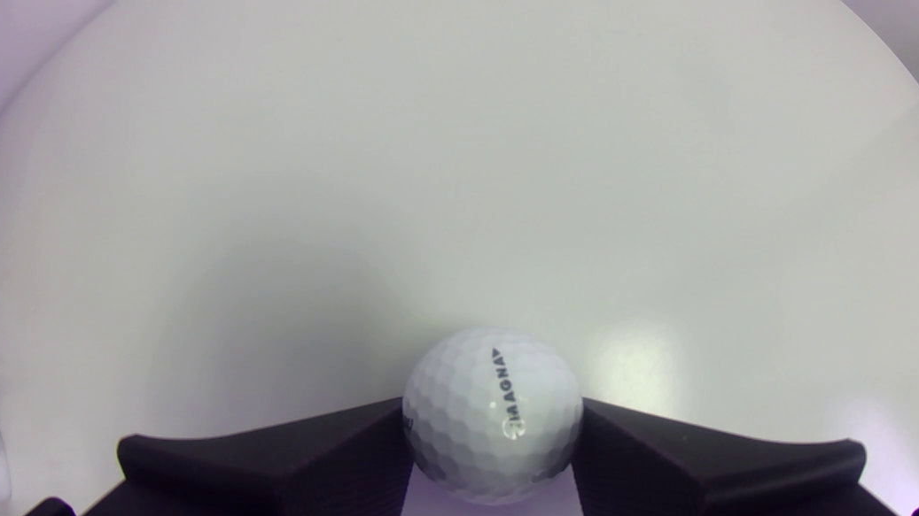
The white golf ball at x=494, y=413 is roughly 2.1in across.
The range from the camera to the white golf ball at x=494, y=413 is 4.1in.
